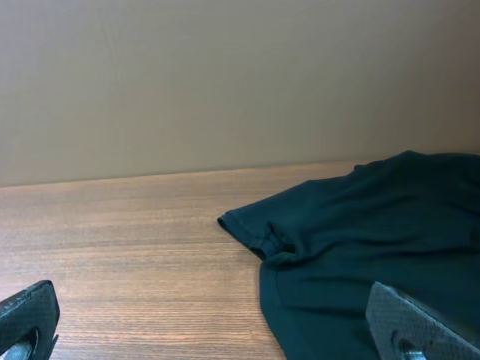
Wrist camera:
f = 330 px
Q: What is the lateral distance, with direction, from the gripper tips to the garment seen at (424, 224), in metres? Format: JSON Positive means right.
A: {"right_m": 0.253}
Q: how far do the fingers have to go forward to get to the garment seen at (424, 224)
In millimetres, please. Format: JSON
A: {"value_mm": 272}
